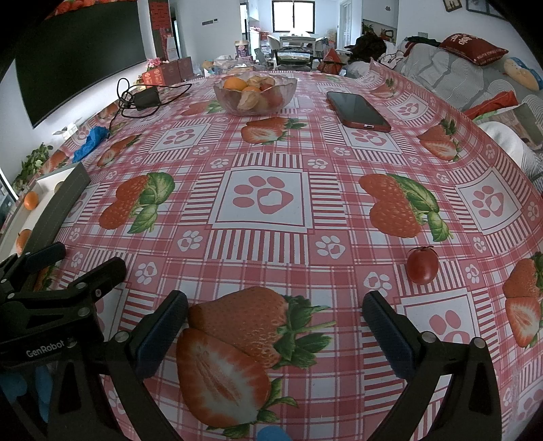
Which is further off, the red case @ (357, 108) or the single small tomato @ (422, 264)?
The red case

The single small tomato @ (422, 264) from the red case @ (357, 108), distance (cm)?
28.2 cm

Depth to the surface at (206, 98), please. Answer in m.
0.354 m

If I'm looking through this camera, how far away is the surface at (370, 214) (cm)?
15.2 cm

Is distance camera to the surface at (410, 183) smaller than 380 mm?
Yes

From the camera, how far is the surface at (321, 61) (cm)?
178.3 cm

